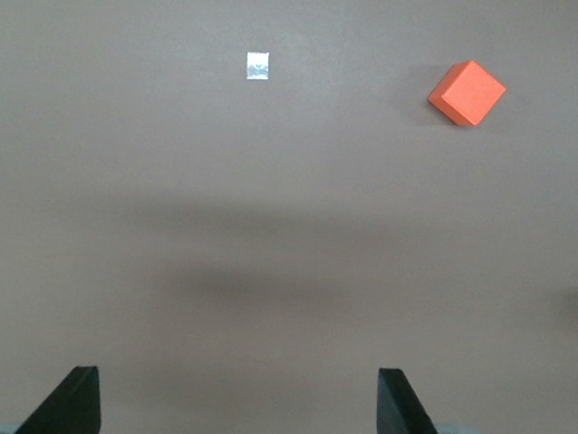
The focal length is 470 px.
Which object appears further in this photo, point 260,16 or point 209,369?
point 209,369

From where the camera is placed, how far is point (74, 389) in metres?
0.13

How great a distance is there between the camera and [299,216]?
562 mm

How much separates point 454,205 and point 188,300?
0.34 metres

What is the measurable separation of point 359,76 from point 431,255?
0.751ft

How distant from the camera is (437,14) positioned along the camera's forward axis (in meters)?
0.52

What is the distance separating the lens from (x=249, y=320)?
586 millimetres

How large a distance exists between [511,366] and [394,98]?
1.208ft

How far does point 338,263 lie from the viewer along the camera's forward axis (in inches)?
22.64

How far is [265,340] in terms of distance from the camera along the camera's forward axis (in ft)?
1.94

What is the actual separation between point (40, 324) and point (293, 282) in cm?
31.9

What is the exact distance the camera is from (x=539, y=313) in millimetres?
597

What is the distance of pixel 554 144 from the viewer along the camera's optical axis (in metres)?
0.55

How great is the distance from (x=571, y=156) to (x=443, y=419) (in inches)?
14.26

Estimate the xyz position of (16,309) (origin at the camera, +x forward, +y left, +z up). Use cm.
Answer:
(57.4, 33.9, -11.4)

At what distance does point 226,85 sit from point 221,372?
1.155 feet

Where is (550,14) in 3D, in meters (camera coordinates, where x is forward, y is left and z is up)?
(0.524, -0.290, 0.226)

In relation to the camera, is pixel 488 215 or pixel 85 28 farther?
pixel 488 215

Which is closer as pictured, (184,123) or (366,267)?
(184,123)

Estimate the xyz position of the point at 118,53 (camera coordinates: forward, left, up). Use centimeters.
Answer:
(51.6, 19.2, 18.5)

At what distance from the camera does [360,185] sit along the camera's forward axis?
0.56m
